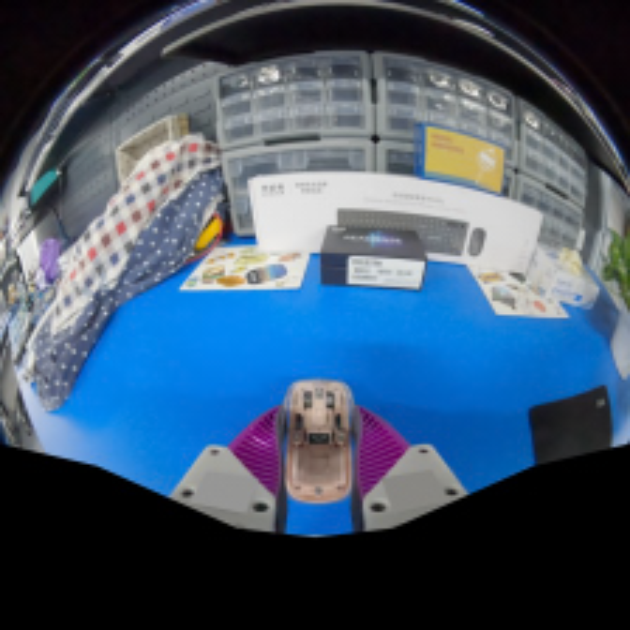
Input: Please report the distance between the lens and the point at column 260, row 499. I need it in mm.
Output: approximately 65 mm
Input: Report the depth value at the point at column 229, row 203. I need it in mm.
Output: approximately 460 mm
Input: what is distance of the point at column 361, row 254 to the camera
I need it in mm.
Output: approximately 311 mm
Input: How far apart are the point at column 254, row 350 and the point at column 229, row 203 in real space, point to point (mm)?
Output: approximately 353 mm
